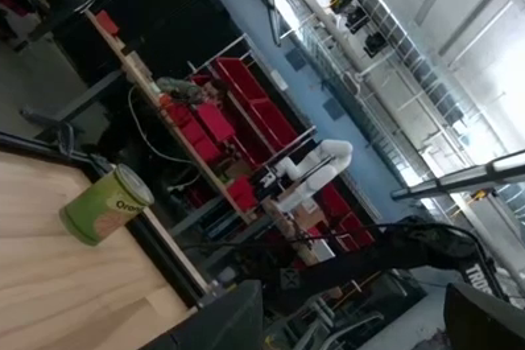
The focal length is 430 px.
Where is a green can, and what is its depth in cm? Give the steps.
Location: (114, 200)
Opposite edges: (91, 187), (120, 226)
Apparent size = √((120 - 91)² + (226 - 187)²) = 49 px
Physical size ≈ 6.3 cm
Depth = focal length · physical size / apparent size = 430 · 6.3 / 49 = 55.3 cm
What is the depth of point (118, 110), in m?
3.324
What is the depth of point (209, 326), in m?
0.076
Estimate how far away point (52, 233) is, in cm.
51.6
